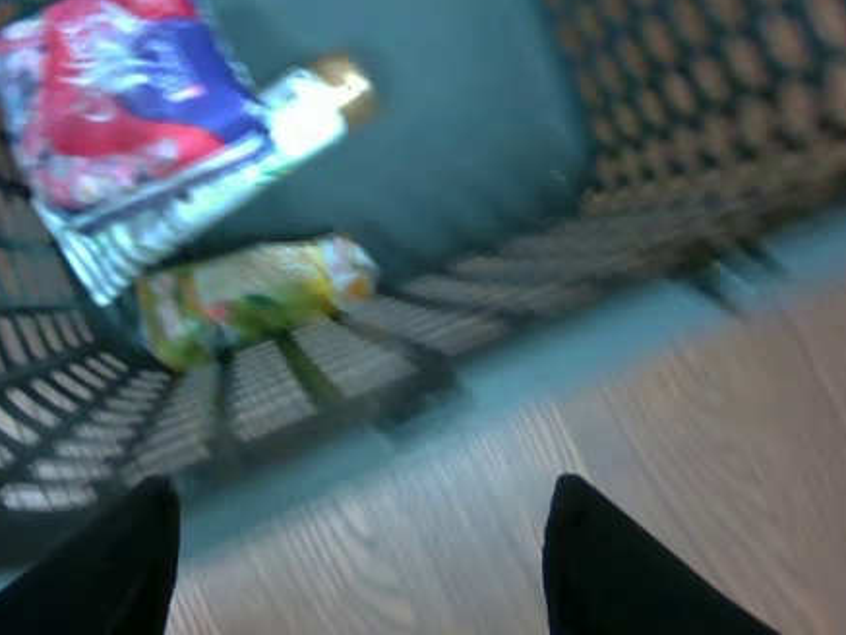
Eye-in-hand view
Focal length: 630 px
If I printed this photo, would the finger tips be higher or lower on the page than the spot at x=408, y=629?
higher
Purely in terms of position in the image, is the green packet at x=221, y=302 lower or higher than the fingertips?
higher
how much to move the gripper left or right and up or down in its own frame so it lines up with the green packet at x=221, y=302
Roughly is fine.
0.07 m left / 0.09 m down
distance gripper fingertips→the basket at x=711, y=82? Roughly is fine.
0.34 m
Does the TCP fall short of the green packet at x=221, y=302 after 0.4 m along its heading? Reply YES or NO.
NO
